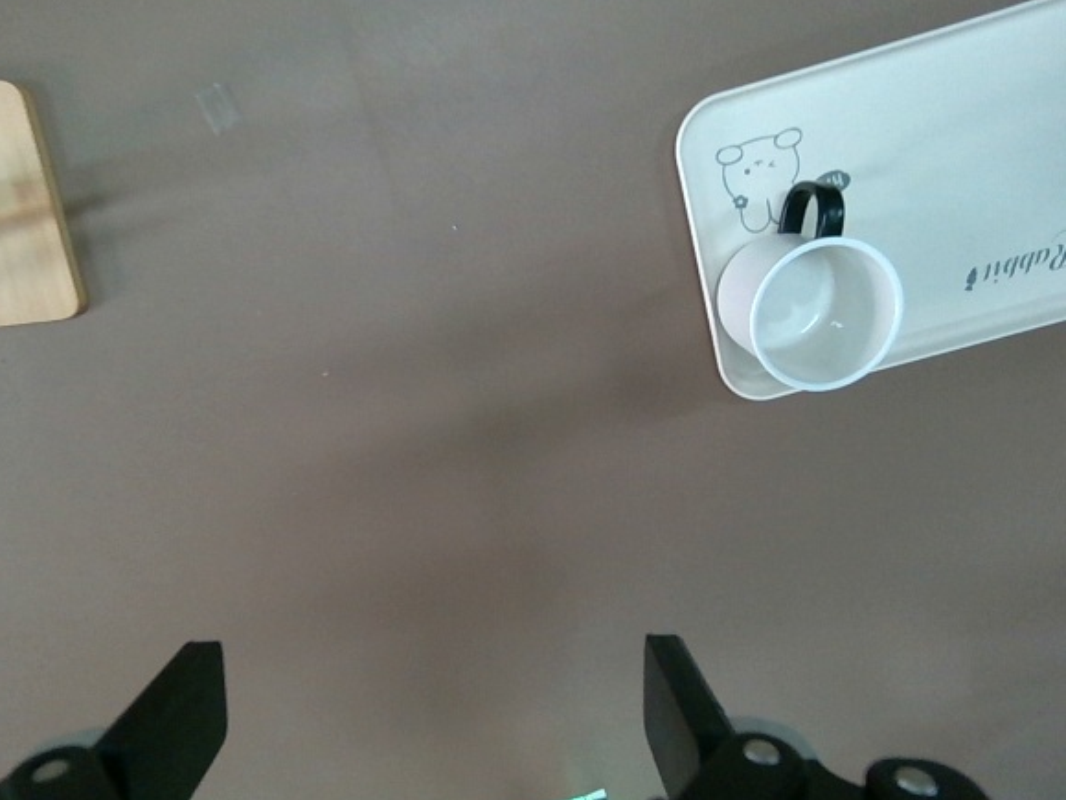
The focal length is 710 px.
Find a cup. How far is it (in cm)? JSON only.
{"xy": [811, 304], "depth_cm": 51.4}
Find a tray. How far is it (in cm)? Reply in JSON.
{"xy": [938, 127], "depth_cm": 48.1}
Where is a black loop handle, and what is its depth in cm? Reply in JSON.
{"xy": [831, 206], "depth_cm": 42.4}
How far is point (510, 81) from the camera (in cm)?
47.1
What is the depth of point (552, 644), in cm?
59.0
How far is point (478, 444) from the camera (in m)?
0.542
